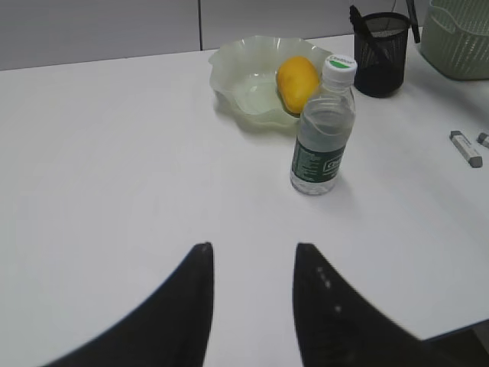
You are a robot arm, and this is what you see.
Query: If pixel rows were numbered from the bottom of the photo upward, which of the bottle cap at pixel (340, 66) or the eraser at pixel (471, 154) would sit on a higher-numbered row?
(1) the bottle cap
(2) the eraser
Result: (1)
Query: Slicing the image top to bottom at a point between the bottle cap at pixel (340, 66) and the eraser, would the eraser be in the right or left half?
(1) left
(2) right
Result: (2)
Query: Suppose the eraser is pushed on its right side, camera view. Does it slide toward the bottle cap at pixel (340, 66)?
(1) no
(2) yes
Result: (2)
